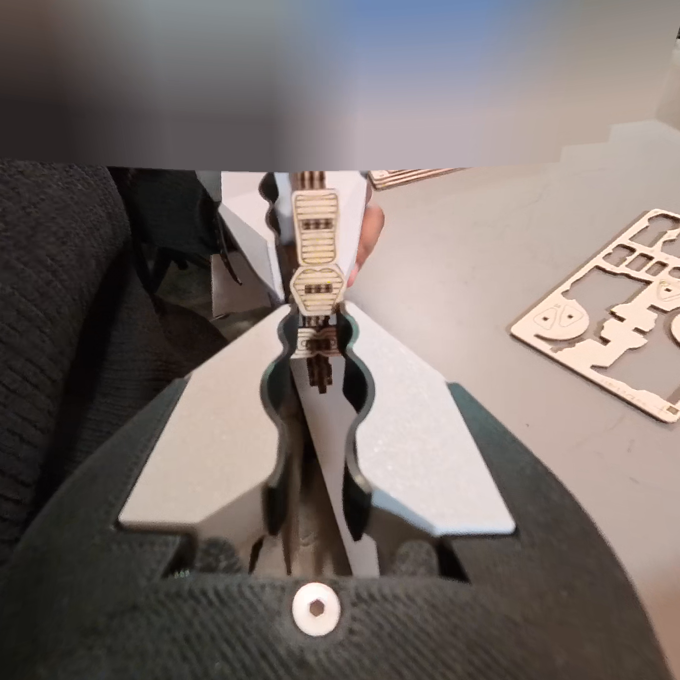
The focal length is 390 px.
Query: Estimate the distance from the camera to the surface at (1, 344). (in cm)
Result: 13.5 centimeters
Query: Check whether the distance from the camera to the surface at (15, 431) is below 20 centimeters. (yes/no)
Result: Yes
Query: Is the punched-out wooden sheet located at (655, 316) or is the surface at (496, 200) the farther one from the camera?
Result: The surface at (496, 200)
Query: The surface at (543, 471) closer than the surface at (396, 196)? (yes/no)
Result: Yes
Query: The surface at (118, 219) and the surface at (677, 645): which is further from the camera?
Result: The surface at (118, 219)
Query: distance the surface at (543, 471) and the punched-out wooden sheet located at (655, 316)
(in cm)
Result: 23.4 centimeters
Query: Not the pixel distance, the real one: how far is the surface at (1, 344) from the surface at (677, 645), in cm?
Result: 27.2 centimeters
